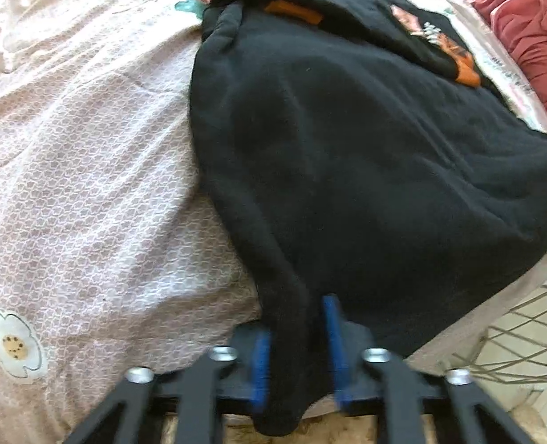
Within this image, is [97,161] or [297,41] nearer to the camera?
[97,161]

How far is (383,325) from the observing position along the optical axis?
116mm

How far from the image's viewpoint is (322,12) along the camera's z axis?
0.173 metres

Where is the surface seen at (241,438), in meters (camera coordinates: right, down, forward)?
(-0.018, 0.101, 0.098)

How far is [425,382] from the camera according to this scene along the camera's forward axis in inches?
2.44

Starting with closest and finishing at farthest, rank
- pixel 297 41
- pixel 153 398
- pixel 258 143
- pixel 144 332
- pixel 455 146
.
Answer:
pixel 153 398, pixel 144 332, pixel 258 143, pixel 297 41, pixel 455 146

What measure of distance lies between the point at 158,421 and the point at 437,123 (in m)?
0.245

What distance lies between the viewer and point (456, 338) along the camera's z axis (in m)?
0.151

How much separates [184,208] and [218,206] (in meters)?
0.019

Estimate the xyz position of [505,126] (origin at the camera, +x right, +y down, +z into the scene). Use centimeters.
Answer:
(28.1, -12.5, 23.2)

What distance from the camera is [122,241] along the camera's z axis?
0.335ft

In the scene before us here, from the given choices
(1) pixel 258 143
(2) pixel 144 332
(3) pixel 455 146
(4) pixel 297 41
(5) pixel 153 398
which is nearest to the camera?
(5) pixel 153 398

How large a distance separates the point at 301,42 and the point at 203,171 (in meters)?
0.112

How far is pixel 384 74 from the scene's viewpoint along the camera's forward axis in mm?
170

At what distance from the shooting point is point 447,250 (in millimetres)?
126

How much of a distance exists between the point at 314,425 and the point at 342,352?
8.5cm

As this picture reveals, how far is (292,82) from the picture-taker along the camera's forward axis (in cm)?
13.0

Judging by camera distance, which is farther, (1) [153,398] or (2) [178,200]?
(2) [178,200]

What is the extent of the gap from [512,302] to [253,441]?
244 millimetres

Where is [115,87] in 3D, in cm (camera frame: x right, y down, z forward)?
(-8.7, -7.3, 11.8)

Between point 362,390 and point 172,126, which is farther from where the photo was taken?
point 172,126

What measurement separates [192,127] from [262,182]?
4.0 centimetres

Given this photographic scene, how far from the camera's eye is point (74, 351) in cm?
8.4
